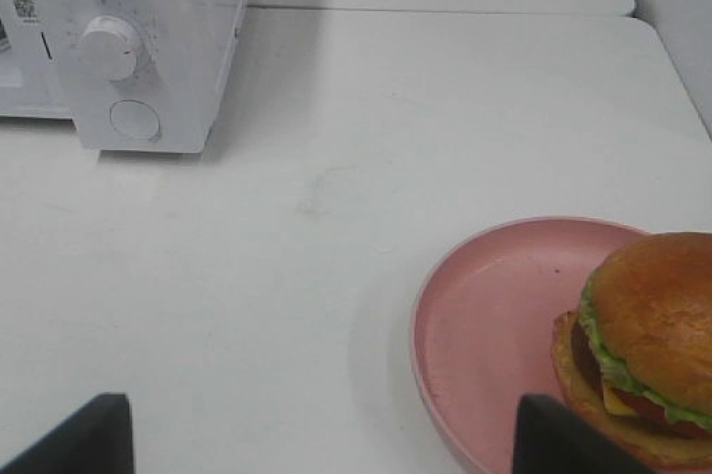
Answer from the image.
Operator: If I wanted my jaws lined up with the burger at 676,345, how far would I slide sideways?
A. left 6.4 inches B. right 6.4 inches
Robot: B
Operator: The burger at 676,345: still ahead of the fingertips after they advance 10 inches in the direction they face?
A. Yes B. No
Robot: B
Operator: the depth at the pink round plate at 492,331?
A. 16.6 inches B. 8.9 inches C. 4.8 inches
Robot: A
Operator: How should I move, left or right, to get my gripper in line with the pink round plate at 492,331?
A. right B. left
Robot: A
